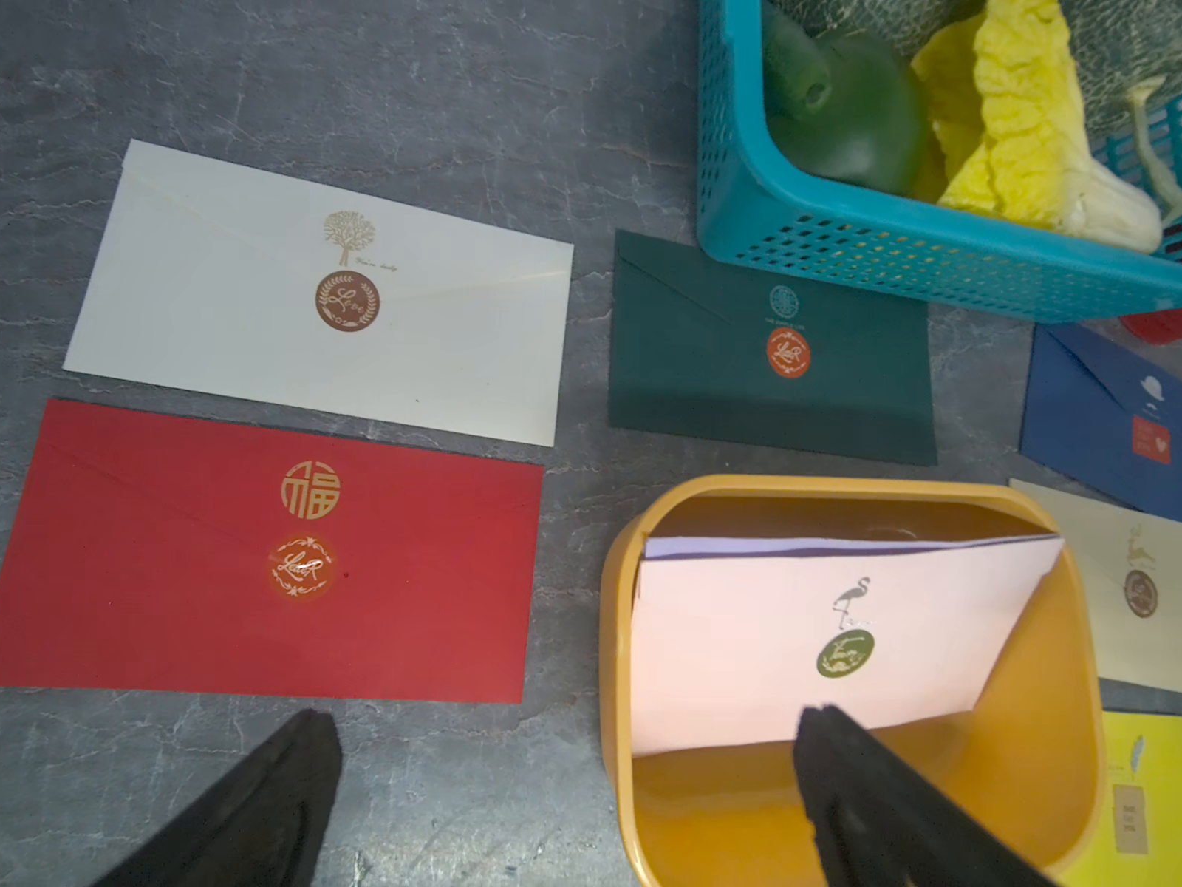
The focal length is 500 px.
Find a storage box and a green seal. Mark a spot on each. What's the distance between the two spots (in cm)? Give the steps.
Storage box: pixel (714, 823), depth ≈ 24.5 cm
Green seal: pixel (847, 651), depth ≈ 24.3 cm
Difference in the image plane ≈ 10.3 cm
Depth difference = 24.5 − 24.3 = 0.2 cm
Distance = √(difference in the image plane² + depth difference²) = √(10.3² + 0.2²) = 10.3 cm
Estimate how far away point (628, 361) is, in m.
0.28
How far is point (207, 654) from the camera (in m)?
0.22
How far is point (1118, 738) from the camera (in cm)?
32.1
